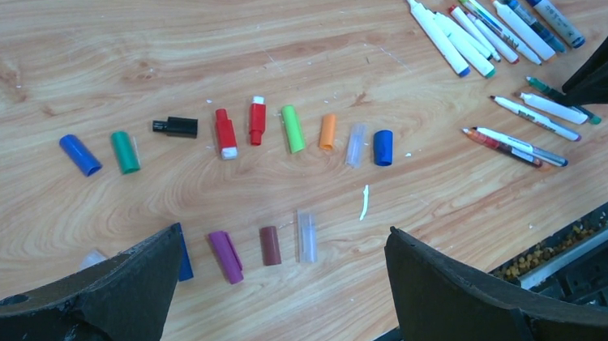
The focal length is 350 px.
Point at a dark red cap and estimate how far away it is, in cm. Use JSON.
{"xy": [271, 245], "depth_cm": 27.6}
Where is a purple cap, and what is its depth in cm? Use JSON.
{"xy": [225, 257], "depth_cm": 26.1}
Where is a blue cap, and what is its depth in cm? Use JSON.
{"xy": [79, 154], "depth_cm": 24.5}
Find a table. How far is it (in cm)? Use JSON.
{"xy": [36, 46], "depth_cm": 25.8}
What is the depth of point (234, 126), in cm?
29.3
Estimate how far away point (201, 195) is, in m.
0.273
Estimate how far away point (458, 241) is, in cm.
34.0
